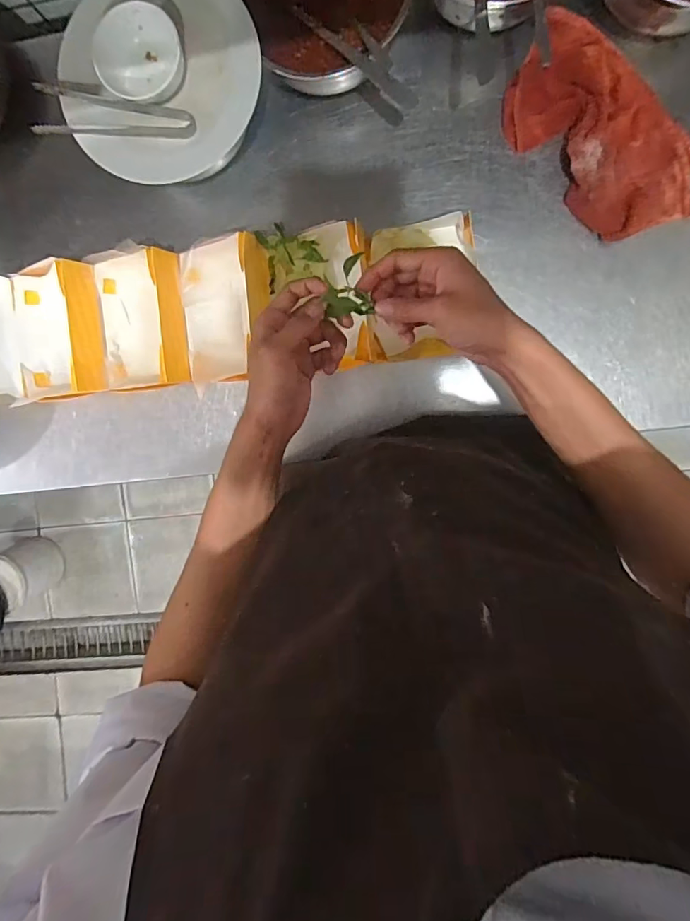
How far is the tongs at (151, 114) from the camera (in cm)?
52.9
